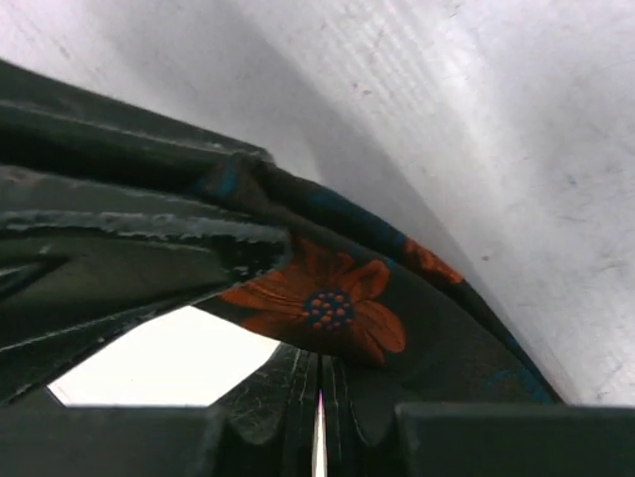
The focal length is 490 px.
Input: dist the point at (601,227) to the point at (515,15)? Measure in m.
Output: roughly 0.047 meters
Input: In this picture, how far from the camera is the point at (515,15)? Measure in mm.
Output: Maybe 93 millimeters.
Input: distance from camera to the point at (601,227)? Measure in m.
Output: The depth is 0.103 meters.
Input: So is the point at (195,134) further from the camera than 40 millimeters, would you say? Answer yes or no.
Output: Yes
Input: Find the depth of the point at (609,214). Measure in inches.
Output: Roughly 4.0 inches.
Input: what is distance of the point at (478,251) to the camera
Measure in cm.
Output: The camera is 11.8 centimeters from the point at (478,251).
